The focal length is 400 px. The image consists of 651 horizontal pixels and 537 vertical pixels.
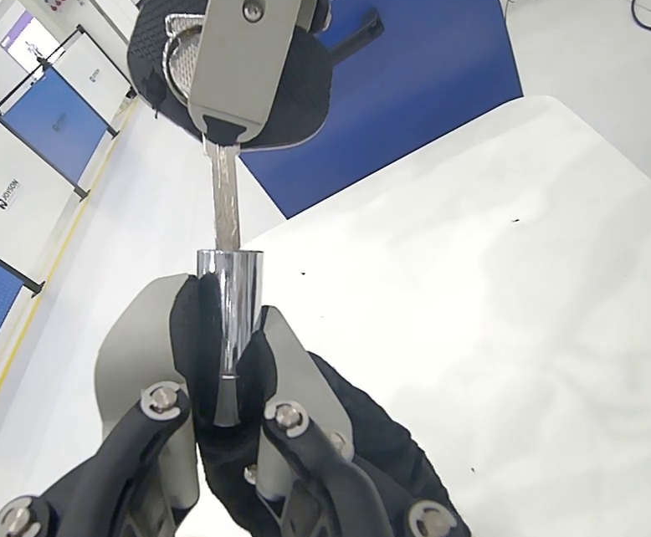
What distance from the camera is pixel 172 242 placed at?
224.3 cm

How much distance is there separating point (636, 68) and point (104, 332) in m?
2.42

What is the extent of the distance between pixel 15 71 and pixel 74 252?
3.28 m

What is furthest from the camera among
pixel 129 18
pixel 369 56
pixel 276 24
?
pixel 129 18

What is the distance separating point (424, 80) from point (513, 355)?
1.396ft

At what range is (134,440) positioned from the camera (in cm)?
6.8

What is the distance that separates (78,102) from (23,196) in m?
1.83

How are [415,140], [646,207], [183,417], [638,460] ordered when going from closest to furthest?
1. [183,417]
2. [638,460]
3. [646,207]
4. [415,140]

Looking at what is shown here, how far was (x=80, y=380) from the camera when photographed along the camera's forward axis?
1822 millimetres

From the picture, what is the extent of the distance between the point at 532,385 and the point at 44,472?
2.00m

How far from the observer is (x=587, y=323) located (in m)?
0.37

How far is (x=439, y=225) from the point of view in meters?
0.52

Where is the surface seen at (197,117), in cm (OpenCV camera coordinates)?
(-3.3, -4.0, 10.5)

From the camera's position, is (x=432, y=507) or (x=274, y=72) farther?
(x=274, y=72)

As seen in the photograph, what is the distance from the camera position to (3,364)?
2.49 meters

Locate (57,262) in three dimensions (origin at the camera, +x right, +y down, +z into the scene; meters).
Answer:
(-2.425, -0.092, 3.260)

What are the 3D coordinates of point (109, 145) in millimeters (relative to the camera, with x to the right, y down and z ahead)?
(-2764, -1631, 4893)

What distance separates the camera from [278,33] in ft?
0.34

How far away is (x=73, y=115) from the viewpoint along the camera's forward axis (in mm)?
4347

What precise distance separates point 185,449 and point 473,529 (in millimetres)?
306

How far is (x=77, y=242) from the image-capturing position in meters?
3.28

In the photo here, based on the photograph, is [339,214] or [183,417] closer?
[183,417]

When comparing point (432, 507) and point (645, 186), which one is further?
point (645, 186)
